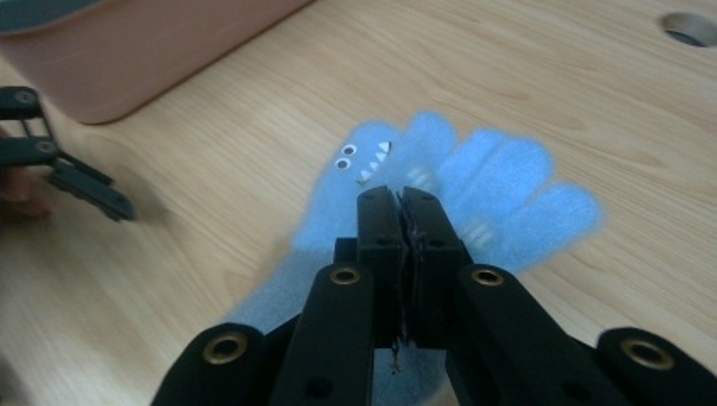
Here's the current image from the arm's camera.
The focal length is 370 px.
Verify: the spot at <310, 359> has smaller depth from the camera than the blue glove @ <499, 195>. Yes or no?
yes
Of the spot at <398, 247> and the spot at <22, 90>, which has the smaller depth?
The spot at <398, 247>, by the look of it.
The blue glove @ <499, 195> to the spot at <496, 219>, how far?
My estimate is 14 mm.
is the spot at <114, 342> more distant from the lens than the spot at <372, 235>
Yes or no?
yes
Camera distance of the spot at <606, 276>?
Around 190 mm.
the camera and the spot at <496, 219> more than 470 mm apart? Yes or no?
no
Measure how far the spot at <606, 276> and the spot at <372, 235> are from each other.
Somewhere around 167 mm.
Please estimate how far the spot at <22, 90> lies from the spot at <398, 247>.
It's about 196 mm.
